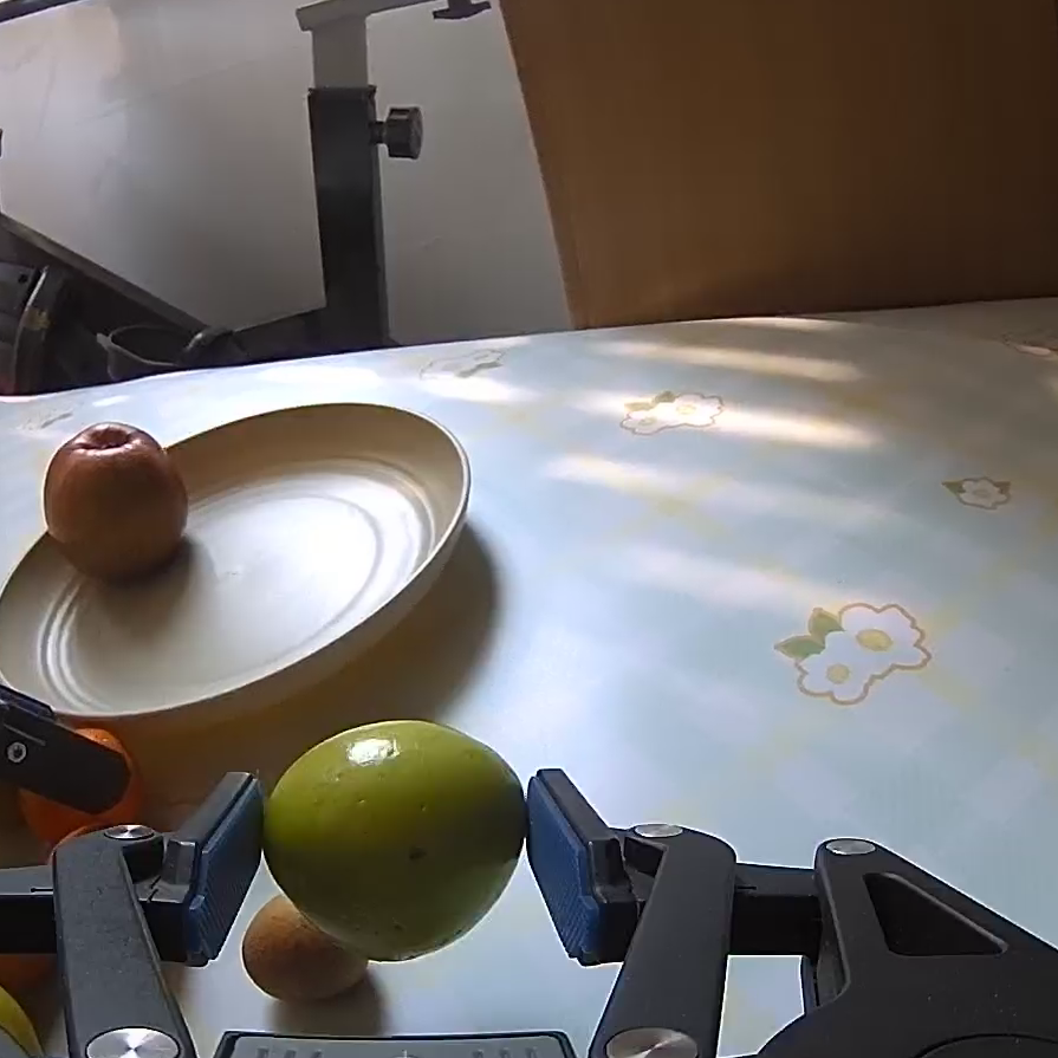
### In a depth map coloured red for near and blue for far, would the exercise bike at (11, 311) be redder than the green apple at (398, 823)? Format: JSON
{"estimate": "no"}

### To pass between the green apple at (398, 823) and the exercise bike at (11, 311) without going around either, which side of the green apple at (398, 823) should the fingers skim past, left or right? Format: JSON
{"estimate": "left"}

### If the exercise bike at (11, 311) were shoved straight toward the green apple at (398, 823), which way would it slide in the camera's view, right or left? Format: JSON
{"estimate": "right"}

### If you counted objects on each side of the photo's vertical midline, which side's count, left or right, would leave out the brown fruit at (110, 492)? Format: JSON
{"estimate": "right"}

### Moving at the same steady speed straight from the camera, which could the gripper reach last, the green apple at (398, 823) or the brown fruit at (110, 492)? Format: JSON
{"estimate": "the brown fruit"}

